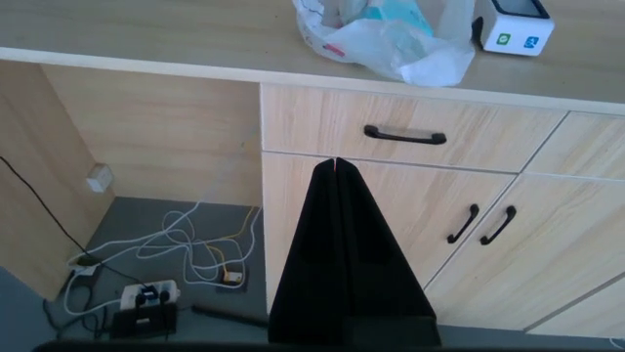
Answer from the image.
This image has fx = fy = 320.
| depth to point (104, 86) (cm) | 102.2 |
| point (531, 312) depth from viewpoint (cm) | 101.5 |
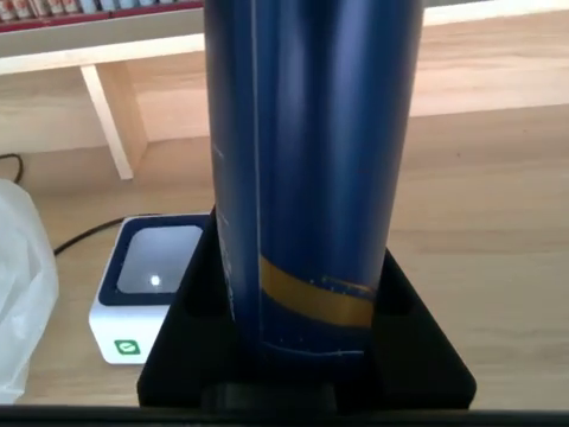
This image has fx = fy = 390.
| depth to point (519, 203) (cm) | 43.3 |
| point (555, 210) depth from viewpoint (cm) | 42.5 |
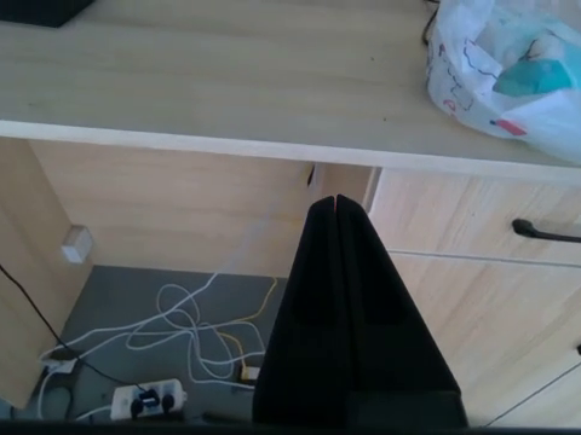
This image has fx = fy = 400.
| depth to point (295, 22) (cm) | 54.1 |
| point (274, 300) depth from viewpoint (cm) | 133.8 |
